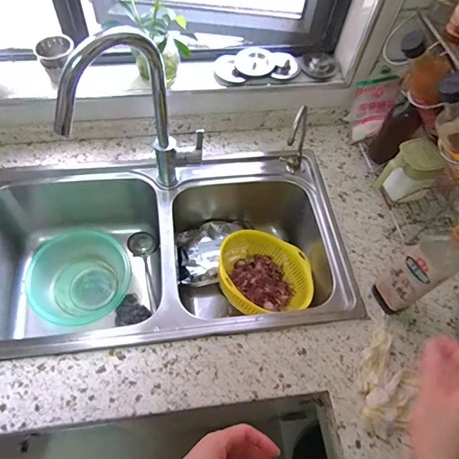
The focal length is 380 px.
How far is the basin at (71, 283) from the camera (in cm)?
89.4
